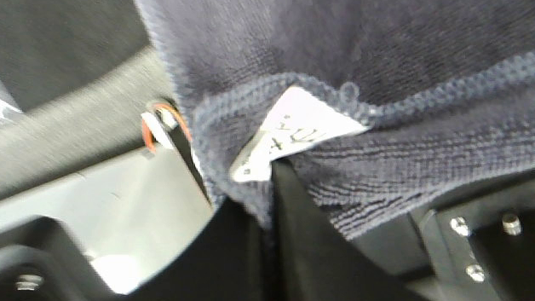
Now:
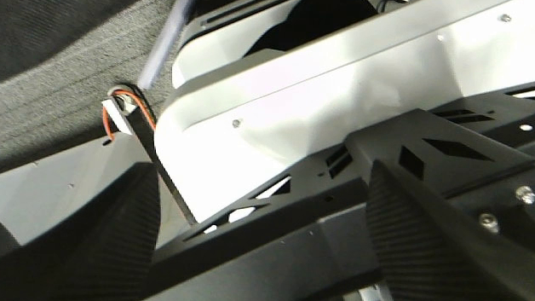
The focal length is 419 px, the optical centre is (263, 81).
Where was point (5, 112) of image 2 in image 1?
[54, 127]
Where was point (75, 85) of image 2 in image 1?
[118, 100]
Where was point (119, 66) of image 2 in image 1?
[159, 80]
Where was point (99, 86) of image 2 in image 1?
[139, 100]
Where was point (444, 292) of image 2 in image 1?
on the gripper
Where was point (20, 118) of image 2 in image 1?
[67, 132]
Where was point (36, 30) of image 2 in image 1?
[92, 52]
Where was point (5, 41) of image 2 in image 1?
[66, 62]
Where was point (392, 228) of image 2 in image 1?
on the gripper
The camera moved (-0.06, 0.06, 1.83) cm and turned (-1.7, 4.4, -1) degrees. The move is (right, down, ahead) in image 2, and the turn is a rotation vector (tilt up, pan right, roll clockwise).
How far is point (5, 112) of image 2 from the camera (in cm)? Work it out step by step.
Same point in image 1: (54, 127)
Lens distortion: small
Corrected for the turn = (54, 127) rotated by (1.7, -4.4, 1) degrees = (12, 112)
Shift in x = 12 − 5 = 7 px, too small to triangulate
Depth ≈ 65.1 cm
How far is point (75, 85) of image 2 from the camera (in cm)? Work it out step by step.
Same point in image 1: (118, 100)
Lens distortion: small
Corrected for the turn = (118, 100) rotated by (1.7, -4.4, 1) degrees = (81, 85)
Shift in x = 81 − 75 = 6 px, too small to triangulate
Depth ≈ 63.9 cm
